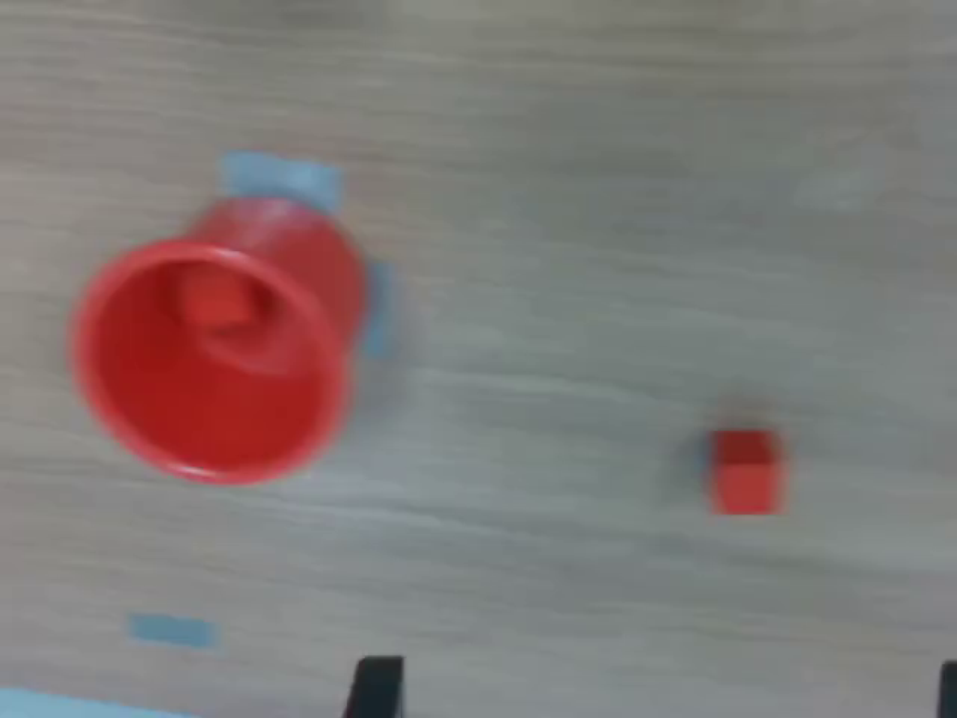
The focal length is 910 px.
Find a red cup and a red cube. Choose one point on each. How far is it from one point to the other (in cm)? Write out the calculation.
Red cup: pixel (214, 335), depth ≈ 37.9 cm
Red cube: pixel (745, 455), depth ≈ 37.3 cm
Difference in the image plane ≈ 22.3 cm
Depth difference = 37.9 - 37.3 = 0.6 cm
Distance = sqrt(difference in the image plane^2 + depth difference^2) = sqrt(22.3^2 + 0.6^2) = 22.3 cm
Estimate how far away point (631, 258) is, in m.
0.36
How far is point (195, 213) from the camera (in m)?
0.36
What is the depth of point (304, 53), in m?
0.33
